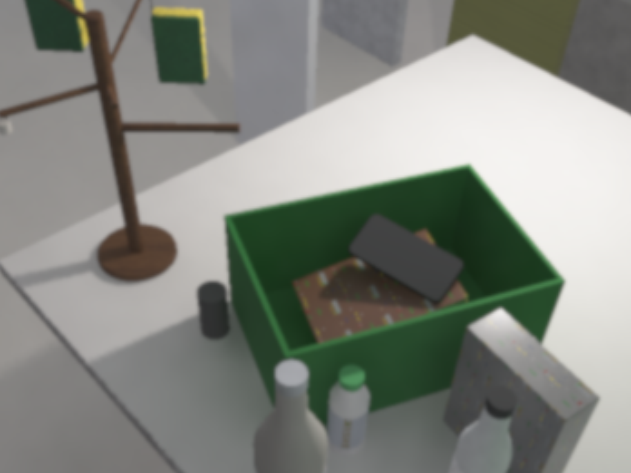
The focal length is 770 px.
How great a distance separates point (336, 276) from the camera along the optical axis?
44.34 inches

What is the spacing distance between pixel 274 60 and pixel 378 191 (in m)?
1.36

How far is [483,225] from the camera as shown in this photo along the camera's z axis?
115.1 centimetres

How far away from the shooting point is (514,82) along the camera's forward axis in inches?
65.46

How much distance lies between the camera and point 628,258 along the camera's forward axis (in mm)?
1270

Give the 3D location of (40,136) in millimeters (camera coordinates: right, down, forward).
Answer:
(-959, -347, 2761)

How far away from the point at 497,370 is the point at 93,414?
1.33m

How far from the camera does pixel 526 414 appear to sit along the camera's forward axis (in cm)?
85.5

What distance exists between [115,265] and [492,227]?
574 millimetres

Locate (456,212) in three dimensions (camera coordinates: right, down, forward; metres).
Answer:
(0.221, -0.037, 1.217)

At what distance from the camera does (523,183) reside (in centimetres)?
140.7

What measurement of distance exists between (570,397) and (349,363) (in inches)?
10.28

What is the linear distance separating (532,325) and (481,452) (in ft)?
0.90

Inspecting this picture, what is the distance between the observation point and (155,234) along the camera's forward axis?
125.6 cm

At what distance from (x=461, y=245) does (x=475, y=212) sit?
85mm

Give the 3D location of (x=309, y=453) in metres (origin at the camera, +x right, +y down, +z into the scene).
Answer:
(-0.006, 0.214, 0.751)

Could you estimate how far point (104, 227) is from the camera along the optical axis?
1285 mm

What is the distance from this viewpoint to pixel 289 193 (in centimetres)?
136.6
